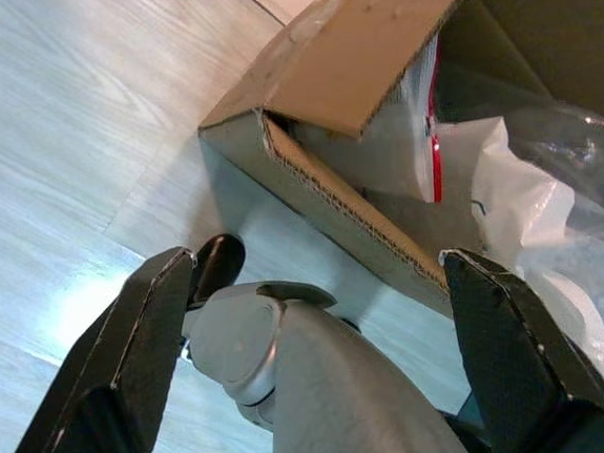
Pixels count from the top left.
which is deeper the spot at pixel (x=431, y=185) or the spot at pixel (x=325, y=125)
=> spot at pixel (x=431, y=185)
Compute the depth difference, the spot at pixel (x=266, y=232) minus the spot at pixel (x=529, y=304). (in cm) Digits only.
=> 54
what's the gap in depth from the spot at pixel (x=299, y=300) to the spot at pixel (x=186, y=220)
(in cm) Digits only.
=> 29
i need the depth for the spot at pixel (x=81, y=217)
(in cm) Digits only.
=> 54
What is the distance between the spot at pixel (x=81, y=217) and the spot at pixel (x=299, y=300), measured point to point in cm? Digits only.
=> 38
